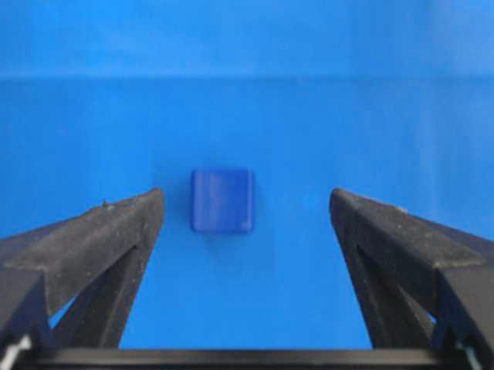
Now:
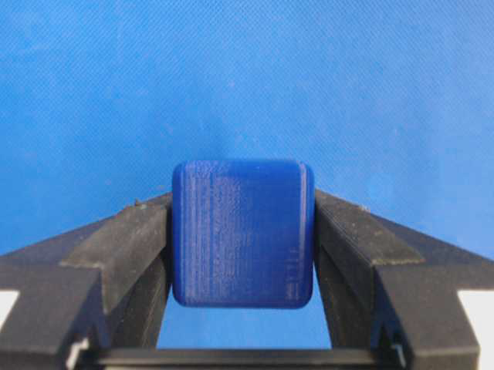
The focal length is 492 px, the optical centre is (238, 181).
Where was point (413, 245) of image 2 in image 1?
on the gripper
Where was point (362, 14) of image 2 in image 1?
[295, 99]
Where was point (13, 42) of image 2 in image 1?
[85, 120]
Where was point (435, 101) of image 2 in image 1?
[342, 149]
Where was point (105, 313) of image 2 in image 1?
on the gripper
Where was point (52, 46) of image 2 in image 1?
[109, 122]
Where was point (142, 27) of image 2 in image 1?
[163, 110]
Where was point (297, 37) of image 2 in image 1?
[257, 113]
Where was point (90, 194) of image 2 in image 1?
hidden
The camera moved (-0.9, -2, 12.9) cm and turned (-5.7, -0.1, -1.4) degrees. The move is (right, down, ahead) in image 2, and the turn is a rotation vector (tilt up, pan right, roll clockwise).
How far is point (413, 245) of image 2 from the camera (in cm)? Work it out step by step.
Same point in image 1: it moves with the camera, so can't triangulate
Estimated depth: about 10.3 cm
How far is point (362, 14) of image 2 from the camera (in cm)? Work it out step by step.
Same point in image 1: (295, 99)
Lens distortion: small
Corrected for the turn = (295, 99) rotated by (5.7, 0.1, 1.4) degrees = (300, 49)
Shift in x = 300 - 362 = -62 px
Pixels from centre = 300 - 238 = 62 px
Depth = (focal length * move right - pixels from centre * move ahead) / shift = (492 * (-0.9) - 62 * 12.9) / (-62) = (-442.8 - 799.8) / (-62) = -1242.6 / (-62) = 20.0 cm
